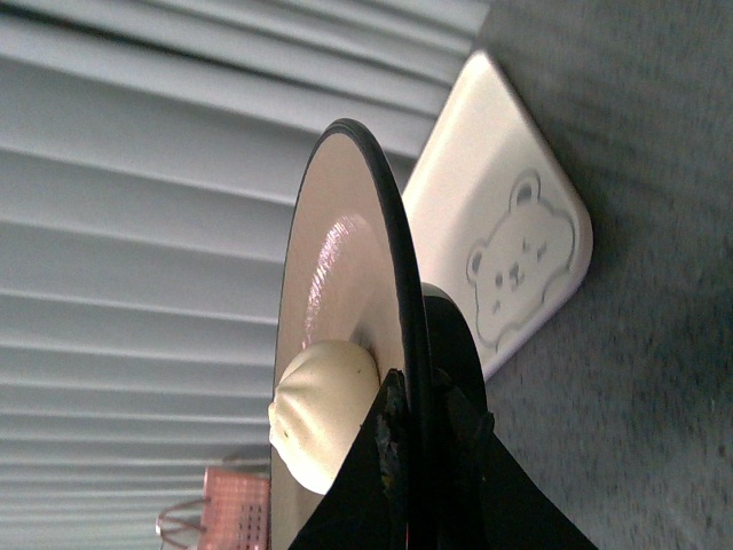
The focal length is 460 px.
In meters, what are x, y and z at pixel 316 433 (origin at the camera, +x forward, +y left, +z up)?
(0.149, 0.016, -0.050)

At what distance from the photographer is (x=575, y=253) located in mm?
227

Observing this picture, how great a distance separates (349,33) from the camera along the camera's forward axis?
0.391 m

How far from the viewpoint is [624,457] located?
0.190m

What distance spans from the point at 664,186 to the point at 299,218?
6.63 inches

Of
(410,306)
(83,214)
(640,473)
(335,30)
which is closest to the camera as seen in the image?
(410,306)

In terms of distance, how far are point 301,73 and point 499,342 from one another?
301 millimetres

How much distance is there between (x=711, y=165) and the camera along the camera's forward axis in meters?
0.176

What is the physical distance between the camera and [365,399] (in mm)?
152

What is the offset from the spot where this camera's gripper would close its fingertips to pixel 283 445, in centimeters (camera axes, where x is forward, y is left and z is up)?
(5.9, 3.7, -3.5)

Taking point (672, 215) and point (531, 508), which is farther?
point (672, 215)

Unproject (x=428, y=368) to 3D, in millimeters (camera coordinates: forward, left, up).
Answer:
(83, -11, -16)

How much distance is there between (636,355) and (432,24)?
334 mm

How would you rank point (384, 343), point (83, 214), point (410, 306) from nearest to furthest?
point (410, 306) → point (384, 343) → point (83, 214)

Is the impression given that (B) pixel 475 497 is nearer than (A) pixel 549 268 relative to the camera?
Yes

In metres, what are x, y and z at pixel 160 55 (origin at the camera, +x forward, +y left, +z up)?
(0.400, 0.182, 0.199)

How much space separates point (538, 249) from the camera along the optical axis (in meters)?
0.263

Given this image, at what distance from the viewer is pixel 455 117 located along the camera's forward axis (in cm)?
40.9

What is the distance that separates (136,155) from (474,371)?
0.480 meters

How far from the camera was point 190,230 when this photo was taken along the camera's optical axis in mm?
590

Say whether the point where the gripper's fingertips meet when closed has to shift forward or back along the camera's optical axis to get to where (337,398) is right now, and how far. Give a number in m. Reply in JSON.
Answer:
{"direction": "forward", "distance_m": 0.052}

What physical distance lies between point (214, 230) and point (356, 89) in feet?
0.900

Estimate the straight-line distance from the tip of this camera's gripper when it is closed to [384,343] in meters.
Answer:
0.059

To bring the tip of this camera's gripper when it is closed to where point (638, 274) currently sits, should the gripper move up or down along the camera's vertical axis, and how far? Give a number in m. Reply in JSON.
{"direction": "up", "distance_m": 0.025}

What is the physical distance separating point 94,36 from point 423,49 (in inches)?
11.17

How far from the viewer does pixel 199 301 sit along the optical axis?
0.711 m

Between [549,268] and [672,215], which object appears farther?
[549,268]
